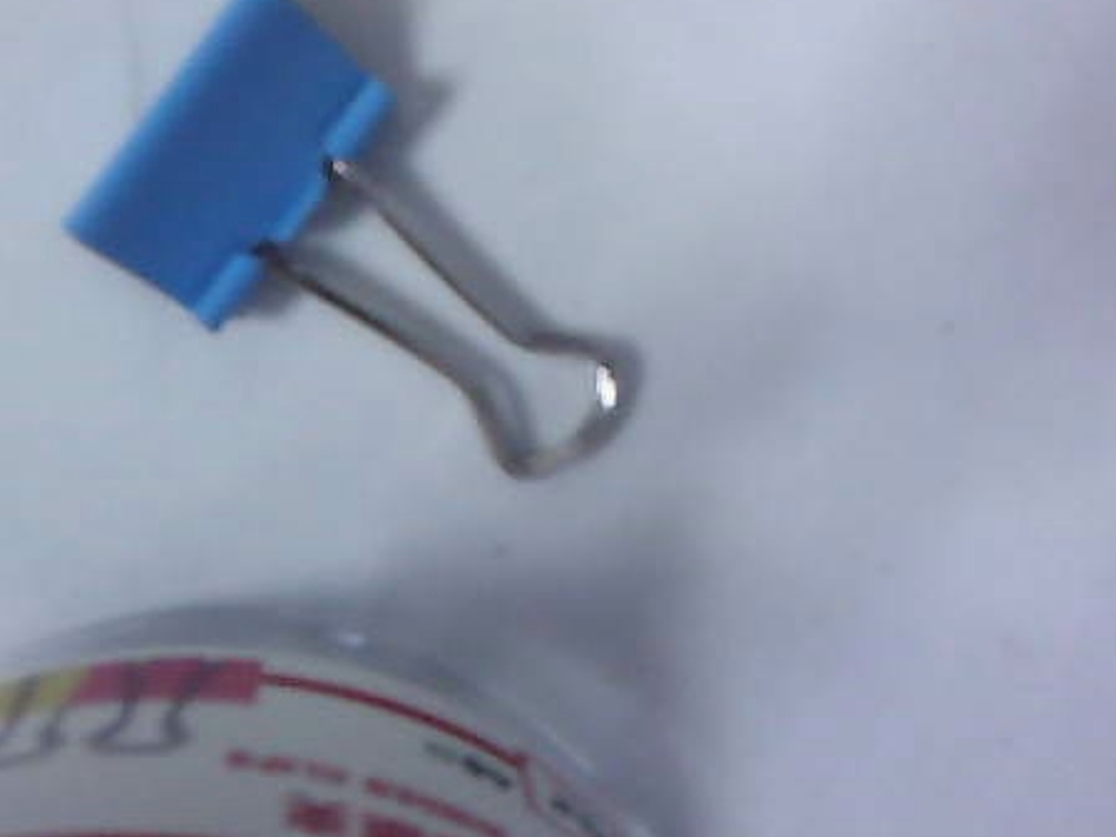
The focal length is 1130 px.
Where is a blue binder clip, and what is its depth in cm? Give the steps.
Location: (267, 115)
Edge pixels: (160, 99), (607, 434)
Size in pixels = √((607 - 160)² + (434 - 99)²) = 559 px
Physical size ≈ 3.8 cm
Depth = focal length · physical size / size in pixels = 1130 · 3.8 / 559 = 7.7 cm
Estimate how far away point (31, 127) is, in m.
0.079
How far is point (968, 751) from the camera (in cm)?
8.5
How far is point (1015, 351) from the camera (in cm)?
8.0
